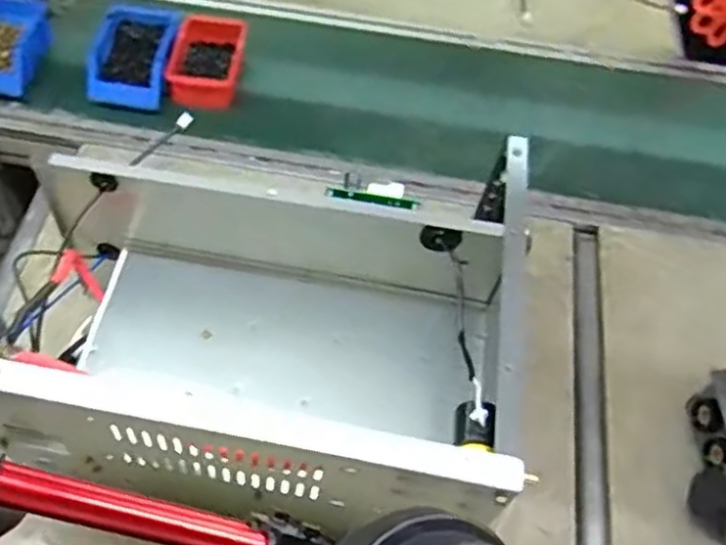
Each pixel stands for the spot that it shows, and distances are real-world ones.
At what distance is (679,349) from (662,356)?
1.9 cm

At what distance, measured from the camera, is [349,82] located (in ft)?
4.042

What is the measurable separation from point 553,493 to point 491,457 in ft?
0.940

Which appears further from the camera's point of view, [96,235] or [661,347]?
[661,347]

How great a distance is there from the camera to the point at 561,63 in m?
1.213

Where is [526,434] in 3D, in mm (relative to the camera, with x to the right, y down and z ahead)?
(178, 183, 817)

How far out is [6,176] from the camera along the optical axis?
114.5 centimetres

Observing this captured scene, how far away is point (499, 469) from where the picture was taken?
21.22 inches

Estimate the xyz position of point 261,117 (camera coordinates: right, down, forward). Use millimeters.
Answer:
(-154, -225, 1073)

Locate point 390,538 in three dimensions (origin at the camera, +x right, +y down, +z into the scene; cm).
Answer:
(0.8, 7.9, 21.1)

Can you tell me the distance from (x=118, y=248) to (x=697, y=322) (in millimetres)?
680

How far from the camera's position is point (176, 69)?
1.077 metres

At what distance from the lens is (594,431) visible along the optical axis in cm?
84.8

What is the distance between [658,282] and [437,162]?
32.7 centimetres

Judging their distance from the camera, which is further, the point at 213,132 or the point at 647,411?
the point at 213,132

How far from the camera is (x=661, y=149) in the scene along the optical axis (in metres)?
1.252

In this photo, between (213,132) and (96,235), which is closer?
(96,235)

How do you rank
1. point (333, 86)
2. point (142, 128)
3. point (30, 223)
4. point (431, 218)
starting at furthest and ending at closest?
point (333, 86)
point (142, 128)
point (30, 223)
point (431, 218)

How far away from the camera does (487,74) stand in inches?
48.00

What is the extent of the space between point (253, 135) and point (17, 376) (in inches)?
24.24

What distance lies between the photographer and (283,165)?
1030mm

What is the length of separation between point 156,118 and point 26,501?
905 millimetres

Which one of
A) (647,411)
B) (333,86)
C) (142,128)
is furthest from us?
(333,86)
